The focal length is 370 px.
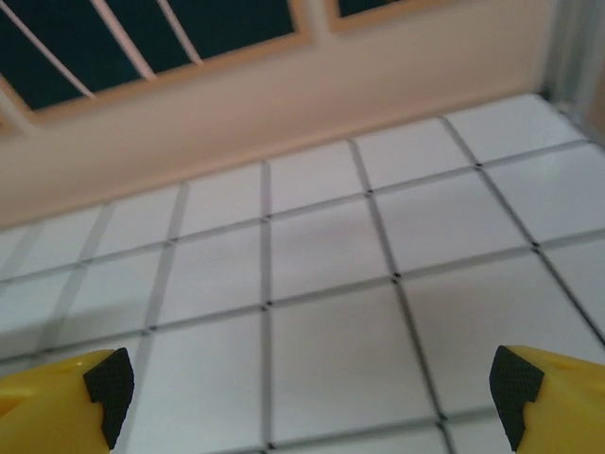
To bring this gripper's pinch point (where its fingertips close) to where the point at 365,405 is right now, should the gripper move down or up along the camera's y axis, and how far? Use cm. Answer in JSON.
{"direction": "down", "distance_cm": 6.9}

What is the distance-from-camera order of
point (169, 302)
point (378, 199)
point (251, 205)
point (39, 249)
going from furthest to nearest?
1. point (39, 249)
2. point (251, 205)
3. point (378, 199)
4. point (169, 302)

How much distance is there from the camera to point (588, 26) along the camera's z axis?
36.2cm

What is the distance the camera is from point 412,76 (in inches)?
16.25

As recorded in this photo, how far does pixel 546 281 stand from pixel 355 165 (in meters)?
0.201

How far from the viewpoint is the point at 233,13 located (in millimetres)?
362

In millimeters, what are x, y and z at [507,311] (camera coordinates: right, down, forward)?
(131, 52, 237)

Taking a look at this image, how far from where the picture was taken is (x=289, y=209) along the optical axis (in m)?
0.360

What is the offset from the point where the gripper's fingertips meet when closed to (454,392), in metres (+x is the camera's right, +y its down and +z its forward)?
(0.085, 0.058, 0.119)

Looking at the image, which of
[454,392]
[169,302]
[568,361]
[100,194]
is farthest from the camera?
[100,194]

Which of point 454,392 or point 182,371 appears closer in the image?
point 454,392

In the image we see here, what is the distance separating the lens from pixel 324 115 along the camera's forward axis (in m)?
0.433

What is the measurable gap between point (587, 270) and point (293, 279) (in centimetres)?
20.2

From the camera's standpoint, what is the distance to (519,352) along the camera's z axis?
0.082 meters

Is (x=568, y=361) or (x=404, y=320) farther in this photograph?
(x=404, y=320)

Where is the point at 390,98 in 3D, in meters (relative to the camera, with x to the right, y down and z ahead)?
(0.101, -0.151, 0.425)

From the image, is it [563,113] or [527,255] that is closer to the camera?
[527,255]

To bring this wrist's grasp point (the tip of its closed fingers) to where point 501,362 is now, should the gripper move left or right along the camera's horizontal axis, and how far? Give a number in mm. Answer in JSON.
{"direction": "right", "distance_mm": 46}

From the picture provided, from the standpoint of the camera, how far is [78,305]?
34.2 centimetres

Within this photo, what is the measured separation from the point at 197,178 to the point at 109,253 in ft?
0.419

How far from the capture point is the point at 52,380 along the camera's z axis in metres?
0.074

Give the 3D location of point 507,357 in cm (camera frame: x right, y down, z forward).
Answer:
(4.8, 2.9, 8.6)

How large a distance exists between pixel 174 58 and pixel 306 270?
26.4 centimetres

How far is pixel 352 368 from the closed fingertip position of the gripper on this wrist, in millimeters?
157

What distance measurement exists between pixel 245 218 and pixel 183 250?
6.6 cm

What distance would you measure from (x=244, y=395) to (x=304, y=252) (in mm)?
123

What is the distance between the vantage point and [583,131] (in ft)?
1.093
